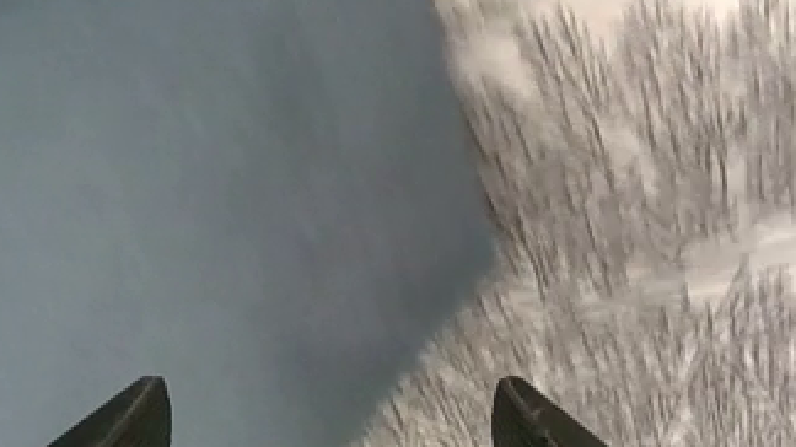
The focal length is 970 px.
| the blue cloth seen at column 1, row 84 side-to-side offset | left 6 centimetres |
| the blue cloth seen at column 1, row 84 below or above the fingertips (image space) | above |
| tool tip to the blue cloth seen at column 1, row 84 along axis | 7 centimetres |
